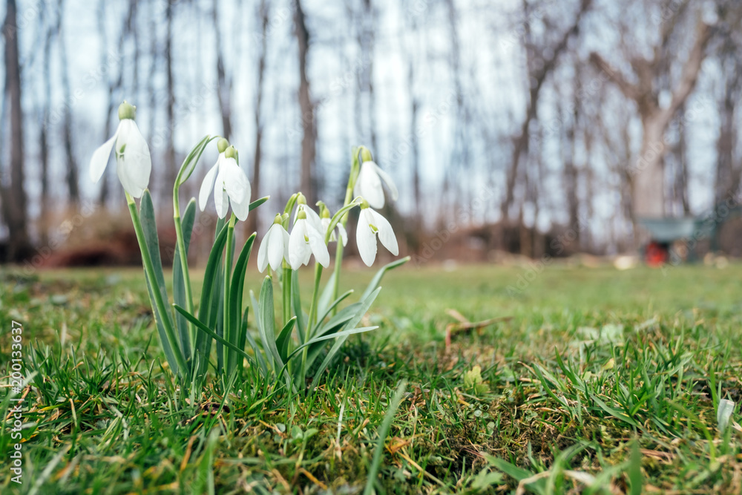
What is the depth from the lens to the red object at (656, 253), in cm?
621.7
